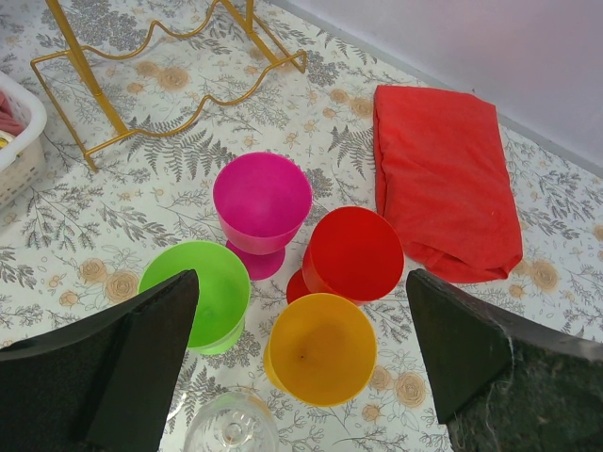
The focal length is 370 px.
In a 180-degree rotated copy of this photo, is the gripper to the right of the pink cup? no
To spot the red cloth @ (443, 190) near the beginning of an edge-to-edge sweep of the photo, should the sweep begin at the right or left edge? right
